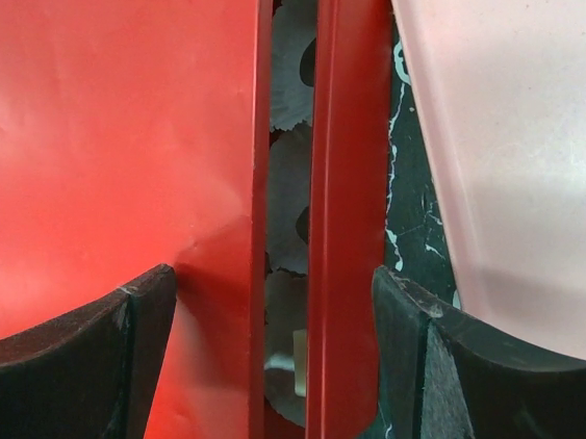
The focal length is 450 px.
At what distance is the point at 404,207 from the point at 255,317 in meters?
0.114

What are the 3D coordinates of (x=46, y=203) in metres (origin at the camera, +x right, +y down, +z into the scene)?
(-0.092, -0.006, 0.168)

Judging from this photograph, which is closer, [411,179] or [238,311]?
[238,311]

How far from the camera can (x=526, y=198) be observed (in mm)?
195

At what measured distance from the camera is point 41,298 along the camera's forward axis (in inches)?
6.77

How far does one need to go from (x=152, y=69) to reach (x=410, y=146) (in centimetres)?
13.2

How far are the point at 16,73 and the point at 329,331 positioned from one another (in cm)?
16.2

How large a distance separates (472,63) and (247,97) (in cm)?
12.3

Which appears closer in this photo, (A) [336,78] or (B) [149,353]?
(B) [149,353]

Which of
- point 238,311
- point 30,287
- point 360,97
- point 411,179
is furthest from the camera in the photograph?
point 411,179

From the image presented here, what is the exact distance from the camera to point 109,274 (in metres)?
0.163

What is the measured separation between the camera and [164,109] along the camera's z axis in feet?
0.498

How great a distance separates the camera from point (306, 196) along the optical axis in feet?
0.802

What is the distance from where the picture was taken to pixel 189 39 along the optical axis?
0.147m

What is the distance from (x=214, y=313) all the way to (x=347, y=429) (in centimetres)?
10.8

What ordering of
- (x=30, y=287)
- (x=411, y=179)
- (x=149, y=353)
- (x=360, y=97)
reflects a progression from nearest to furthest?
(x=149, y=353), (x=30, y=287), (x=360, y=97), (x=411, y=179)

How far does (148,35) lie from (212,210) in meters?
0.063

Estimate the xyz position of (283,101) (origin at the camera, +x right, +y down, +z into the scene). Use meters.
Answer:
(-0.005, -0.065, 0.248)

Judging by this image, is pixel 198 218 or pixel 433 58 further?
pixel 433 58

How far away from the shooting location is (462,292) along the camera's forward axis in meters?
0.211

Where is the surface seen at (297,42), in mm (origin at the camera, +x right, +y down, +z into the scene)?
(2, -95, 242)

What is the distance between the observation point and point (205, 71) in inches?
5.73

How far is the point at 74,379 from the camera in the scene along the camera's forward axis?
8.0 cm
